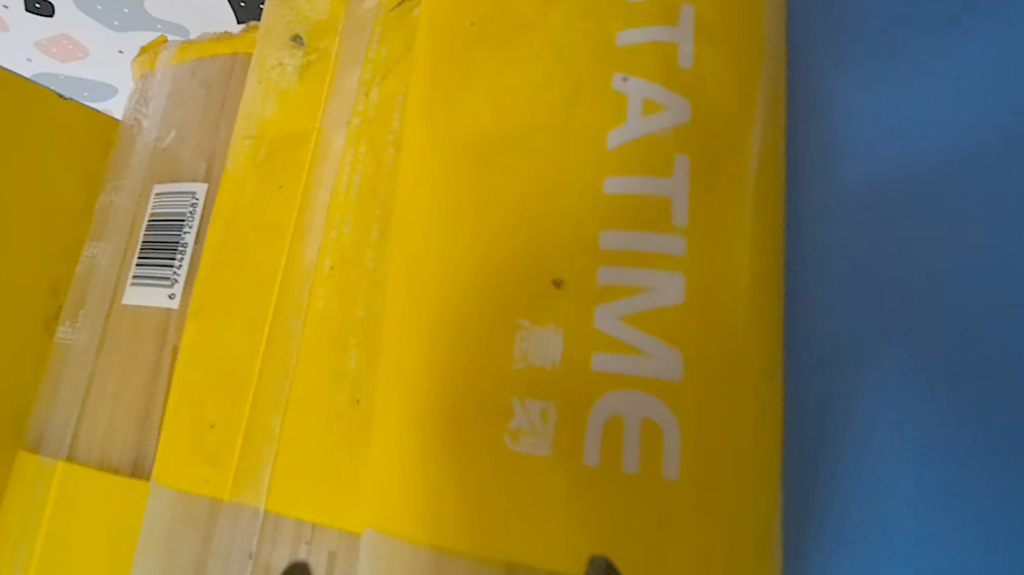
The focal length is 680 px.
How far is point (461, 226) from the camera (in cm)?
13.8
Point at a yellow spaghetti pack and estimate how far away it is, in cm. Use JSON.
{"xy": [579, 387], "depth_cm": 11.5}
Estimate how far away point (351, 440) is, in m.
0.152
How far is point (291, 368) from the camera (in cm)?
16.4
